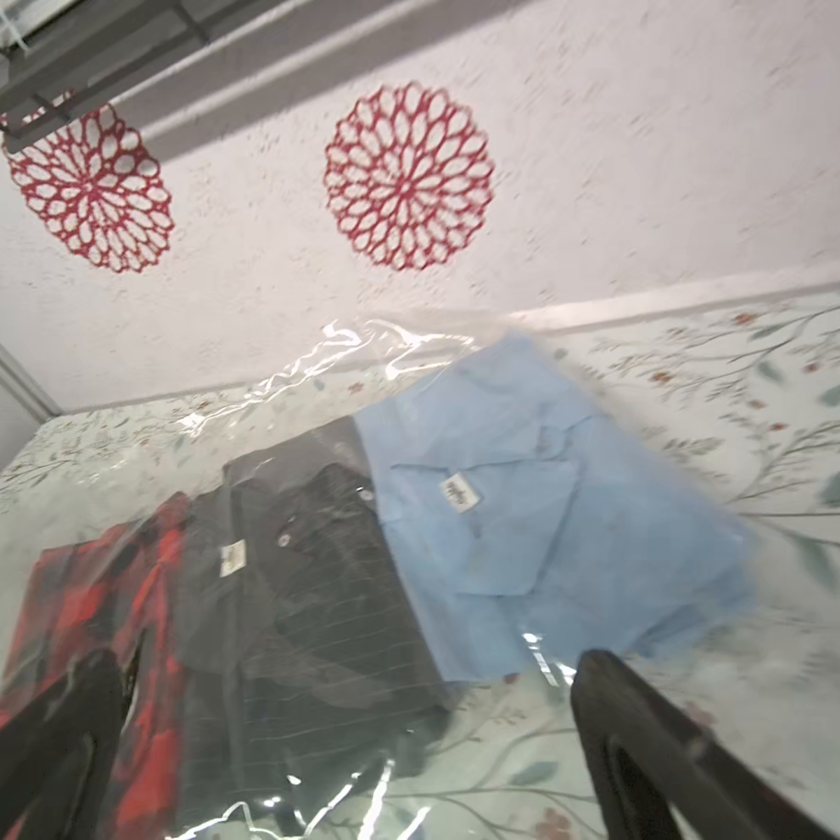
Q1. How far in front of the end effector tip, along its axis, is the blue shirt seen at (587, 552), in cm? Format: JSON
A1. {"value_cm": 17.1}

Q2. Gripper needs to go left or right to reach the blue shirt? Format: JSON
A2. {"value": "right"}

